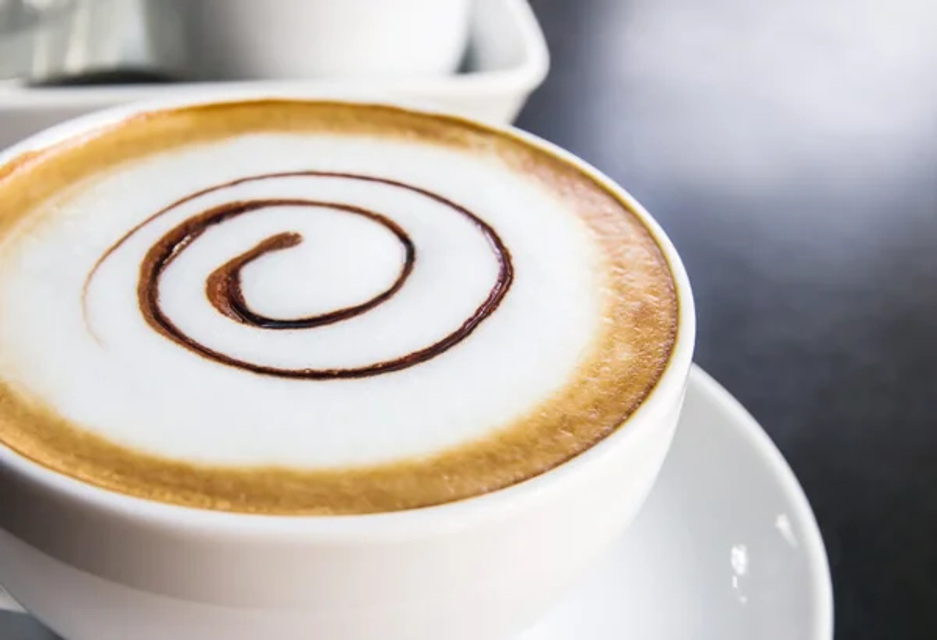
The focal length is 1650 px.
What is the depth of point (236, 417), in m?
0.187
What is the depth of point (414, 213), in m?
0.223
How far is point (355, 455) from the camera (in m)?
0.185
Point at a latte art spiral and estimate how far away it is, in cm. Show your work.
Pixel: (283, 241)
Endpoints: (92, 269), (511, 278)
Size in the image = √((511 − 92)² + (278 − 269)²) = 419 px
Real size ≈ 5.3 cm
Distance from the camera = focal length × real size ÷ size in the image = 1650 × 5.3 ÷ 419 = 20.9 cm
